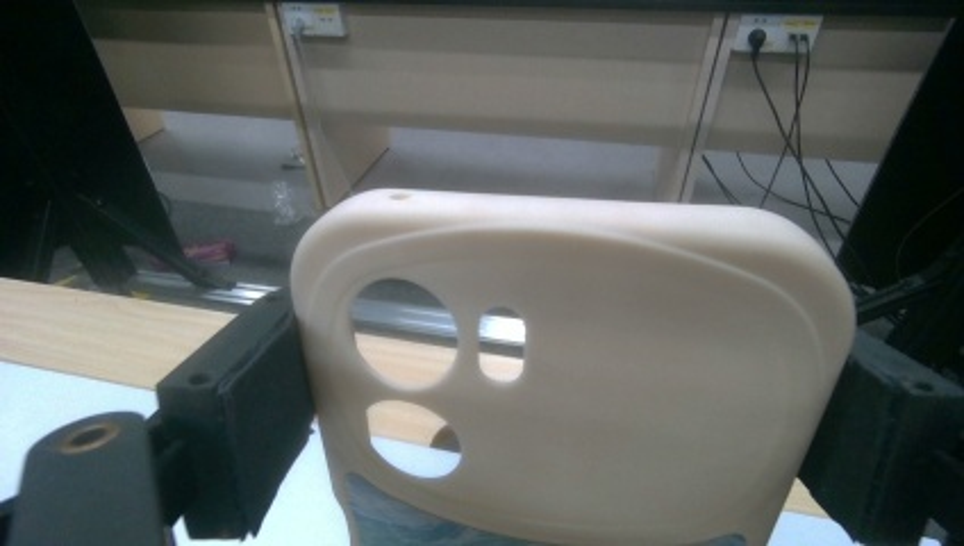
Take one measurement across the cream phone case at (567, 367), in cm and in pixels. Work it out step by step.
True span ≈ 8.1 cm
Edges: (310, 367), (842, 367)
Span in the image = 842 − 310 = 532 px
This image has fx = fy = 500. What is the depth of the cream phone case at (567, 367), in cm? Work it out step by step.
Depth = focal length × true span / span in the image = 500 × 8.1 / 532 = 7.6 cm
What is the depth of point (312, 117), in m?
1.573
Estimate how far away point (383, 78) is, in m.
1.458
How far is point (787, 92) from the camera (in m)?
1.214
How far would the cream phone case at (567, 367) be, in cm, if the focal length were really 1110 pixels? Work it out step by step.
Depth = focal length × true span / span in the image = 1110 × 8.1 / 532 = 16.9 cm
